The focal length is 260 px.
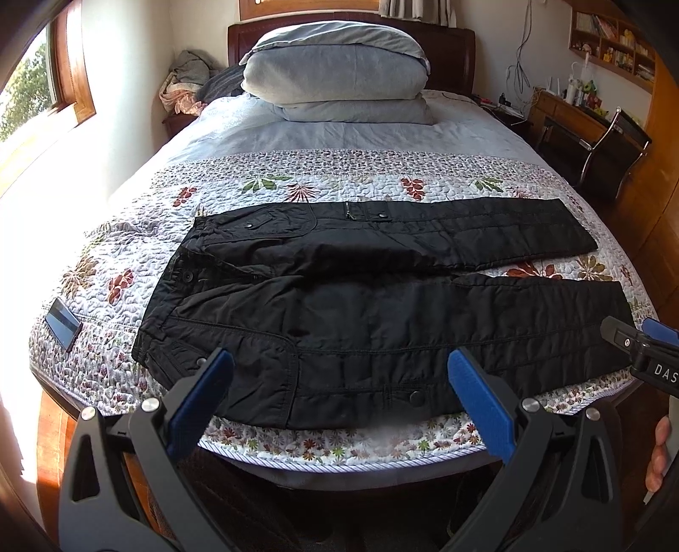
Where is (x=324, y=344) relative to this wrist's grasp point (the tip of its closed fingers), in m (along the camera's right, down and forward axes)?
(-0.022, 0.047, 0.189)

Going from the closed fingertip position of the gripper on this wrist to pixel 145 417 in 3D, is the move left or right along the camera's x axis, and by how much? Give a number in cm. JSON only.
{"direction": "left", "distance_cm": 6.6}

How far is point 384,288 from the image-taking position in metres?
0.384

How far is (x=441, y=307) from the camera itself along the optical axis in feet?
1.171

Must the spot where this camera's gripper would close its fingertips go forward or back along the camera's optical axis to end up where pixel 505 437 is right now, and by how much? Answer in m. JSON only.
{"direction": "back", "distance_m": 0.069}

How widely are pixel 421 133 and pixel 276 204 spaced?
68.4cm

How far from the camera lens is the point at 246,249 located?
0.401m

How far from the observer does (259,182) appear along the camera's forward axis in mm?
618

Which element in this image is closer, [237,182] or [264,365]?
[264,365]

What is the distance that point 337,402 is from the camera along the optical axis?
0.275 m

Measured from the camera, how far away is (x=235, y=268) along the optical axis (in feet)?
1.238

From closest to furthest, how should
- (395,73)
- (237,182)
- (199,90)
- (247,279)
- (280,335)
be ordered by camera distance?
(280,335), (247,279), (237,182), (395,73), (199,90)

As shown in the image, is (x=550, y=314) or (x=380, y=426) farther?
(x=550, y=314)

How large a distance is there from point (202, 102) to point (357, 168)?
4.851 feet

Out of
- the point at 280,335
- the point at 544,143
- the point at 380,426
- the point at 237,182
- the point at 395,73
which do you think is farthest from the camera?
the point at 544,143

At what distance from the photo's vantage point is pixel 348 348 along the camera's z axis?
317 mm

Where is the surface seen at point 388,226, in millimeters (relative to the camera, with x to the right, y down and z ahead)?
(89, -100, 483)

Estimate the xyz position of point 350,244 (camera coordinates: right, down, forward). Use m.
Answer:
(0.014, -0.052, 0.394)

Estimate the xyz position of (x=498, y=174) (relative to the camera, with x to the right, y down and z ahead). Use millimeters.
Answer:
(483, -323, 651)

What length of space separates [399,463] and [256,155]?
2.779 feet

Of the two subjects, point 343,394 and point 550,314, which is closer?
point 343,394

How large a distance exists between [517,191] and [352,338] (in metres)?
0.643

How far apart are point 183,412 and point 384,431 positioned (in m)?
0.264

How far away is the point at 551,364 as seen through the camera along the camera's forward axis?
283 mm

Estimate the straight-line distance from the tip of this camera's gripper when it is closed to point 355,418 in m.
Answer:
0.187

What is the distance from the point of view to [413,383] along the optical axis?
292 mm

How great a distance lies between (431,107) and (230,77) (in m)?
1.284
